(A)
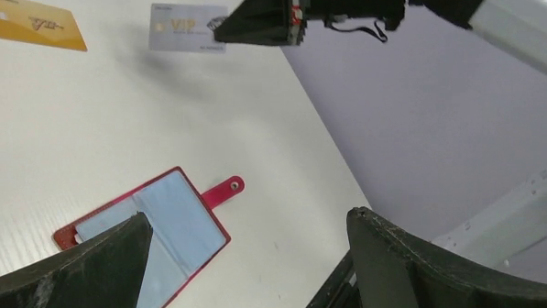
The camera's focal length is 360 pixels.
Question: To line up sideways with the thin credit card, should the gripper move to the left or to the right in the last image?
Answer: left

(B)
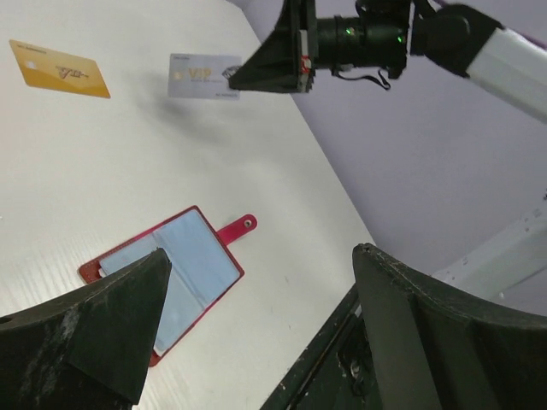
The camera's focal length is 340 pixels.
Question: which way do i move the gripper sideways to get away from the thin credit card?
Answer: right

